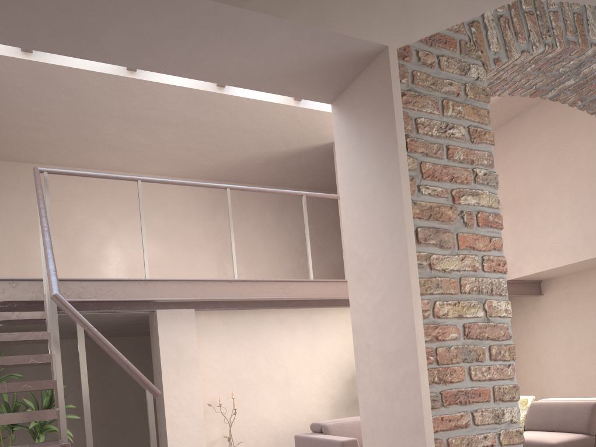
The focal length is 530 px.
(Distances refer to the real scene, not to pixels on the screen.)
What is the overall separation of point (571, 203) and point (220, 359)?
4455 millimetres

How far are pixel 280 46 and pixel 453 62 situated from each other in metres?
0.63

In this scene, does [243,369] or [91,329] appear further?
[243,369]

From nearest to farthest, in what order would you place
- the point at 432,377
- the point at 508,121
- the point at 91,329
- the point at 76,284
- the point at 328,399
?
the point at 432,377
the point at 91,329
the point at 76,284
the point at 328,399
the point at 508,121

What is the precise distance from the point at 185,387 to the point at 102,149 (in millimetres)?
3378

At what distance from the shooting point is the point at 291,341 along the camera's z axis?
246 inches

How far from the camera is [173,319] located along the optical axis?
218 inches

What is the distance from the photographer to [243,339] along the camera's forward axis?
19.6ft

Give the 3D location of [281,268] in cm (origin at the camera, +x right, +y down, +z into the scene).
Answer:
(-27, 70, 851)

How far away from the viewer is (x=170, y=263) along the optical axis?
25.5 ft

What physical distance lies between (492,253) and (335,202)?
7410 millimetres

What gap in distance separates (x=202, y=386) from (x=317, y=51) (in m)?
4.49

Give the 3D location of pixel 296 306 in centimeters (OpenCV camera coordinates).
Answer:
(-2, 98, 639)

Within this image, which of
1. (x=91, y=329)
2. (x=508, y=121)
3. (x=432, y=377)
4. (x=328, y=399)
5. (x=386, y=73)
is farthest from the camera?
(x=508, y=121)

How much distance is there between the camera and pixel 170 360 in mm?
5382

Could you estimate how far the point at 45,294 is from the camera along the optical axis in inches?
154

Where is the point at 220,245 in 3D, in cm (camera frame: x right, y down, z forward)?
(-117, 33, 818)

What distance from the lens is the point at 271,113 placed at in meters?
6.67

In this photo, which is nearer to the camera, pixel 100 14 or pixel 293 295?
pixel 100 14

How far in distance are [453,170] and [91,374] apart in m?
6.85

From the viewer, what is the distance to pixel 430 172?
1875mm

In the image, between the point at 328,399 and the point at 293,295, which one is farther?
the point at 328,399

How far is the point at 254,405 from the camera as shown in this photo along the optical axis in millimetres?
5793
